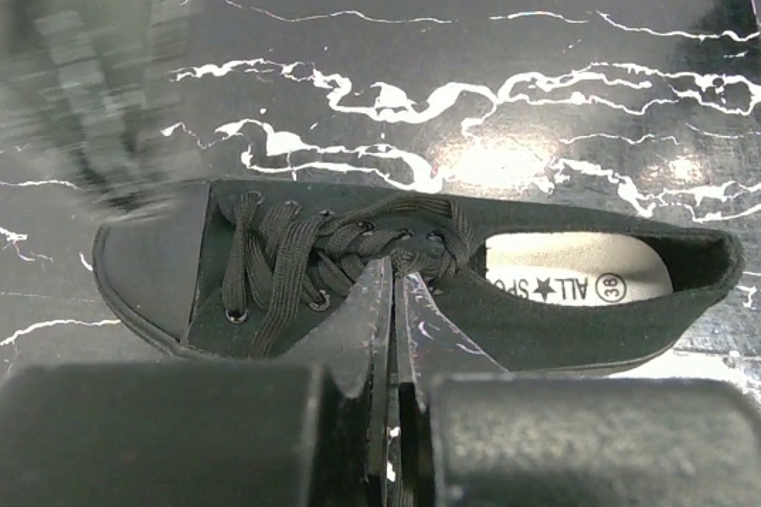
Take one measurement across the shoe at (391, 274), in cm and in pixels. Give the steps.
Physical size ≈ 23.8 cm
Opposite edges: (94, 262), (729, 289)
Apparent size = sqrt((729 - 94)^2 + (289 - 262)^2) = 636 px
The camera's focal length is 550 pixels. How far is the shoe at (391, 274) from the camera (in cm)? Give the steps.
Distance from the camera = focal length * physical size / apparent size = 550 * 23.8 / 636 = 20.6 cm
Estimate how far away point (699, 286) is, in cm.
20.1
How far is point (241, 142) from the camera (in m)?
0.287
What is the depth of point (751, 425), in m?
0.036
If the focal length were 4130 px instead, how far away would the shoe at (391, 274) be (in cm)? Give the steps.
Distance from the camera = focal length * physical size / apparent size = 4130 * 23.8 / 636 = 154.6 cm
